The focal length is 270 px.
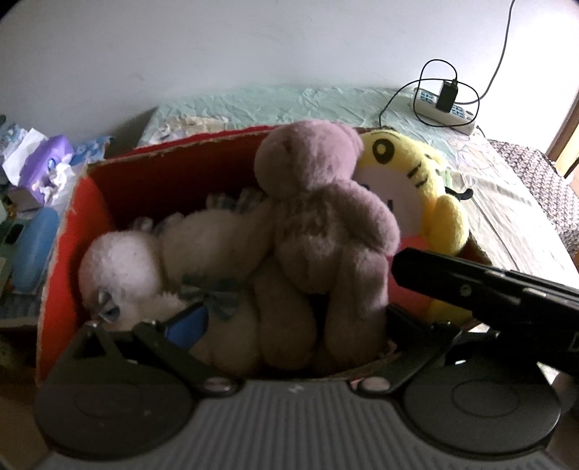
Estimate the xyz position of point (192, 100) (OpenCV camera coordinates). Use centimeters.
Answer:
(-23.3, -30.7, 49.4)

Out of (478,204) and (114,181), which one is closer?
(114,181)

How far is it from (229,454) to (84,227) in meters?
0.213

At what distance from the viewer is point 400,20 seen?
0.427 metres

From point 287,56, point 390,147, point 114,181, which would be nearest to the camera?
point 390,147

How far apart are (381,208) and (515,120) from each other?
107.5cm

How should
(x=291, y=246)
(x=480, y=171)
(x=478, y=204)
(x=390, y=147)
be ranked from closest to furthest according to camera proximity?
1. (x=291, y=246)
2. (x=390, y=147)
3. (x=478, y=204)
4. (x=480, y=171)

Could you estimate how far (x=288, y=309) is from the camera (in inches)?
5.79

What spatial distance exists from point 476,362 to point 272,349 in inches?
4.27

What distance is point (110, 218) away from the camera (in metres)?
0.219

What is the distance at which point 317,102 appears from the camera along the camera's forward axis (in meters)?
0.507

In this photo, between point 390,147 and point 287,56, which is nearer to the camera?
point 390,147

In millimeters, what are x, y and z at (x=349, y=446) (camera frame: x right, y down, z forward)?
(10, 40, 41)

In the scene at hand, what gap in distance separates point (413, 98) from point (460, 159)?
227 millimetres

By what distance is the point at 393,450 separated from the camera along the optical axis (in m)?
0.038

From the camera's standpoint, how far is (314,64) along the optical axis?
507 millimetres

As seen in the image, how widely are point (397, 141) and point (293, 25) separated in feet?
1.504

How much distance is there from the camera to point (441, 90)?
0.456 m

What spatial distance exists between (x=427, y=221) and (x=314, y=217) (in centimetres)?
7.7

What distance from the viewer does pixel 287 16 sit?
1.314ft

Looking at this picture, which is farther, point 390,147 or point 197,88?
point 197,88

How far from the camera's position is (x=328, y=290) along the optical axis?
14.4 centimetres

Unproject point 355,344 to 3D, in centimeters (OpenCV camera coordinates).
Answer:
(2.8, 5.1, 12.5)
